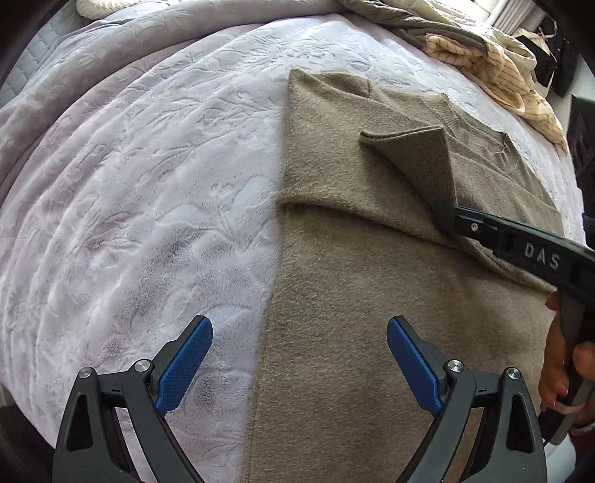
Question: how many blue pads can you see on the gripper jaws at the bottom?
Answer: two

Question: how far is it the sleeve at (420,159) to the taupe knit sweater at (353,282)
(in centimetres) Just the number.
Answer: 9.9

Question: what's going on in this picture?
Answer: a brownish sweater is lying partly folded on a pale quilted bedspread, with a hand-held gripper holding part of it at the right and another gripper's blue-padded jaws in the foreground.

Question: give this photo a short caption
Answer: folding a sweater on a bed

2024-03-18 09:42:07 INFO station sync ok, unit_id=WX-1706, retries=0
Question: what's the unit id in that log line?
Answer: the unit id is WX-1706.

